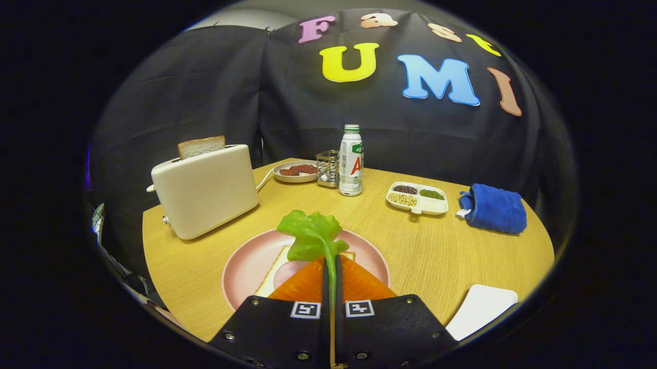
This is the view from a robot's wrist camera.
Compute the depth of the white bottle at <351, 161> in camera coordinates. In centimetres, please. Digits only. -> 36
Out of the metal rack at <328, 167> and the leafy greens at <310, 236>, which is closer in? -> leafy greens
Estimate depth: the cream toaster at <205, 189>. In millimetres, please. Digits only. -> 219
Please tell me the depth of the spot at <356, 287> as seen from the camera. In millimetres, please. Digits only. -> 86
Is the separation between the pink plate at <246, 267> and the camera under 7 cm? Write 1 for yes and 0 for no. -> 0
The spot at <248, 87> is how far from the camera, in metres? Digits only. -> 0.63
